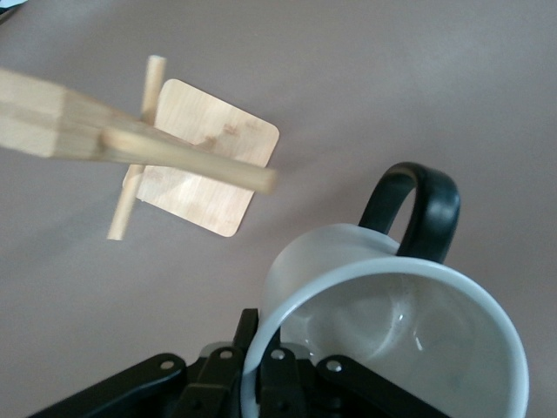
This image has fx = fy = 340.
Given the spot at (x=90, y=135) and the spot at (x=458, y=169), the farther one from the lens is the spot at (x=458, y=169).
